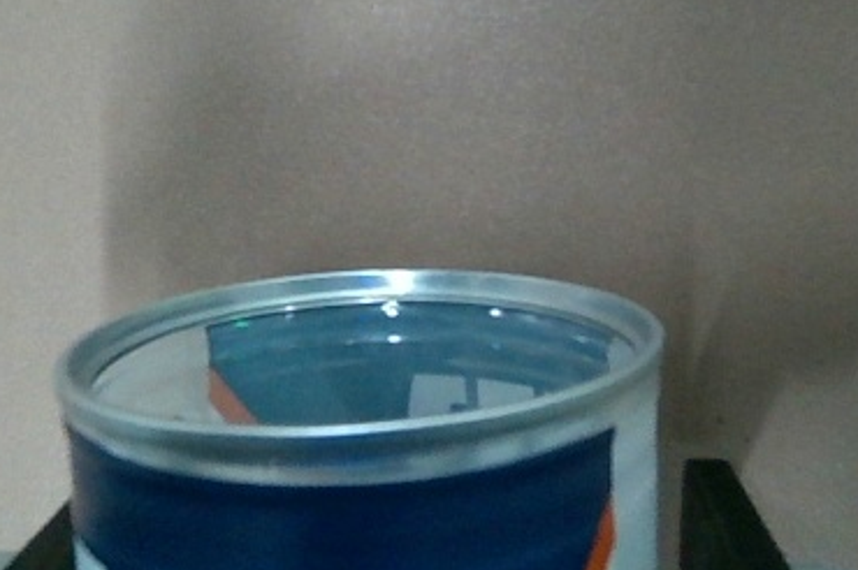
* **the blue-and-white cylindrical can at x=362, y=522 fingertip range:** 84 mm.
